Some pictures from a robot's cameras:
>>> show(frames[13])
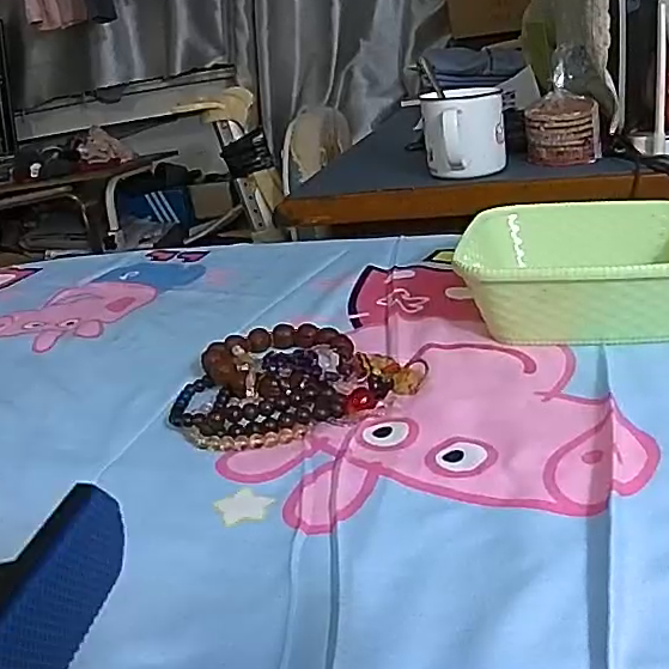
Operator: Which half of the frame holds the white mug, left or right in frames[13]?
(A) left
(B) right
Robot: B
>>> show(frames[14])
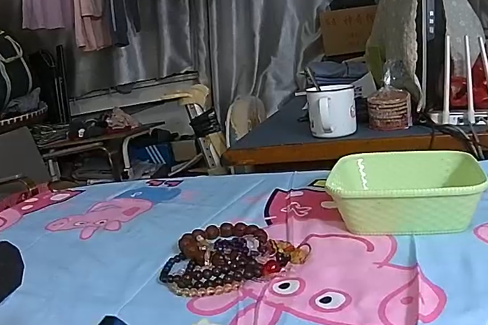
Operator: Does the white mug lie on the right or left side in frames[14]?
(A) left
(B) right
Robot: B
